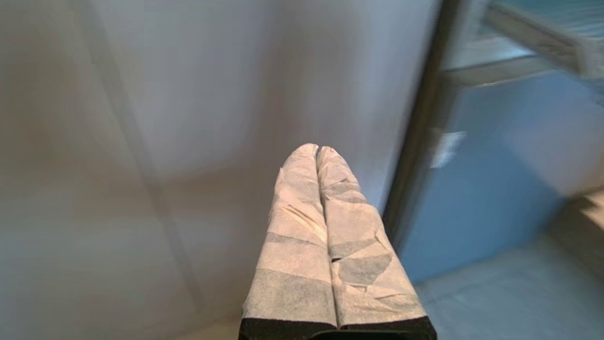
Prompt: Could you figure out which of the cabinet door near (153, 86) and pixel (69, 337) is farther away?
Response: pixel (69, 337)

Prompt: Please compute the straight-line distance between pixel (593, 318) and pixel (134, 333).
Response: about 132.9 centimetres

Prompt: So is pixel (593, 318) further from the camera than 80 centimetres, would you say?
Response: yes

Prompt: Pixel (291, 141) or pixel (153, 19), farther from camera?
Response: pixel (291, 141)

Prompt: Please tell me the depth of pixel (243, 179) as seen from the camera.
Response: about 66.4 centimetres

